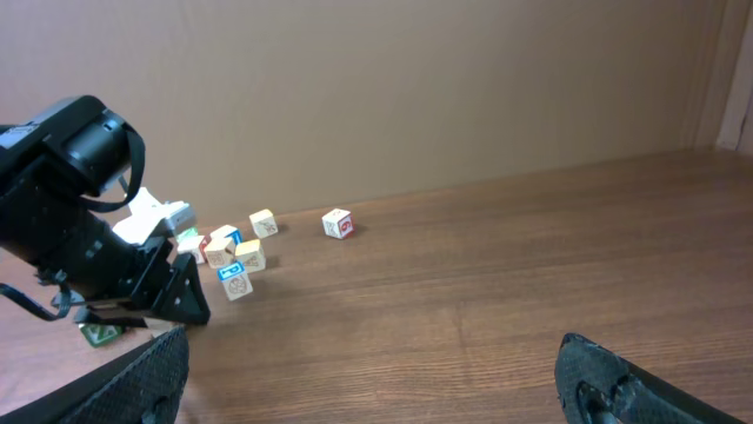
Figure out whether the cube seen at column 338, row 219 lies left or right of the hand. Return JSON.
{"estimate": "left"}

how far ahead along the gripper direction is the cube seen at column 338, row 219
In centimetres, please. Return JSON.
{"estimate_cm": 39.7}

